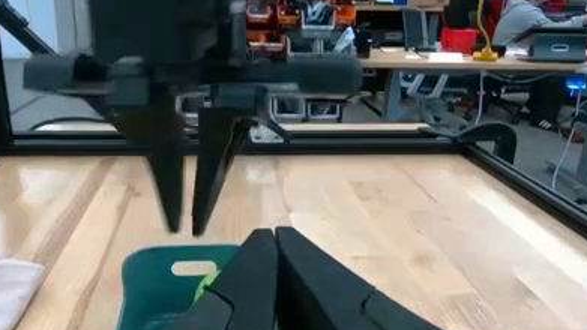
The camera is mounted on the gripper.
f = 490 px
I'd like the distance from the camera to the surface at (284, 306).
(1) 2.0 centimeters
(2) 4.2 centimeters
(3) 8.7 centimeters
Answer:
(3)
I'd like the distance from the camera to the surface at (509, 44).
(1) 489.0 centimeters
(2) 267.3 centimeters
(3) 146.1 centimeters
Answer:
(2)
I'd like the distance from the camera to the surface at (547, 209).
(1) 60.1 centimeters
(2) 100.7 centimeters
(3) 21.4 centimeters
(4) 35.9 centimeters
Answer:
(1)
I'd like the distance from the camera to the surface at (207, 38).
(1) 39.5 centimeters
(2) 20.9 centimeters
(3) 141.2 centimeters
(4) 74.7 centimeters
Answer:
(2)
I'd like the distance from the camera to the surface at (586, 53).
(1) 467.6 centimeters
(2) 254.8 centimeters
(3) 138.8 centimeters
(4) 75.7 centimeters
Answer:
(2)
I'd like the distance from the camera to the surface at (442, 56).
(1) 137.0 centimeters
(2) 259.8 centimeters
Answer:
(2)
